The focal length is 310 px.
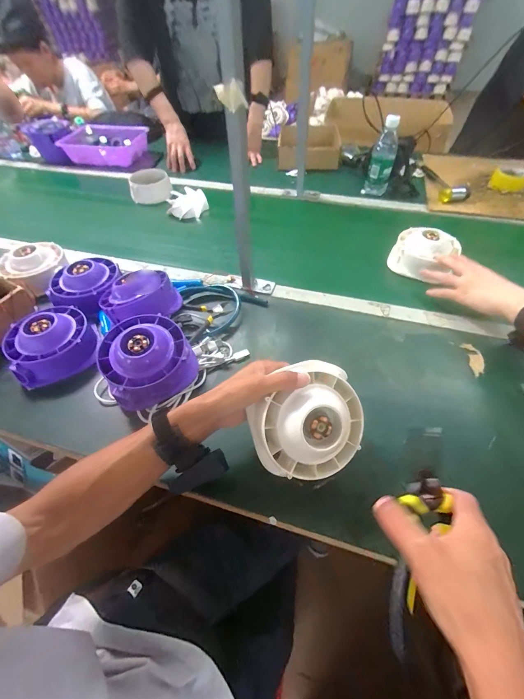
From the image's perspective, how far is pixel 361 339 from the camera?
558mm

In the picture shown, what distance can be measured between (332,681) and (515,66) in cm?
186.2

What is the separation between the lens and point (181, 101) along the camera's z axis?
126.1cm

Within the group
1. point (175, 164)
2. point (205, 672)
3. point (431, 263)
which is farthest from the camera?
point (175, 164)

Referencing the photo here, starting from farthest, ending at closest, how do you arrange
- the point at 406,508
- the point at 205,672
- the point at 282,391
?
1. the point at 205,672
2. the point at 282,391
3. the point at 406,508

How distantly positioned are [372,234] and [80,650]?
3.042ft

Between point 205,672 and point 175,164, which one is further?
point 175,164

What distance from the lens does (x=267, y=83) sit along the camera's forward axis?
103.4 cm

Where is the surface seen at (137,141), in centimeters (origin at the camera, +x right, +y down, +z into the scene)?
(-48.7, -81.1, 120.2)

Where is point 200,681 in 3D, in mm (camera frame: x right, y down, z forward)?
(-78, 417, 387)

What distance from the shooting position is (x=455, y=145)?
1220mm

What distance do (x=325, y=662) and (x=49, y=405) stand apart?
0.934 meters

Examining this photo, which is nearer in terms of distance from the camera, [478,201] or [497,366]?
[497,366]

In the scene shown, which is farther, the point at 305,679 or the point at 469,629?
the point at 305,679

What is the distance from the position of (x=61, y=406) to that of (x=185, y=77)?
1.289 m

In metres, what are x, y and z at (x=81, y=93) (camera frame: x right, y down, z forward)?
(-0.882, -1.252, 1.507)

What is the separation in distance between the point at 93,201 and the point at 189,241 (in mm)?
468

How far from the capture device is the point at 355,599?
0.876 metres

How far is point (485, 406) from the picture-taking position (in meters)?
0.468

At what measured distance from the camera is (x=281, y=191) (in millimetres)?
951

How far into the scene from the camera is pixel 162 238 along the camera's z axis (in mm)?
826

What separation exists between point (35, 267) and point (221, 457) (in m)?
0.611

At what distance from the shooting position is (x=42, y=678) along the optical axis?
0.273 metres
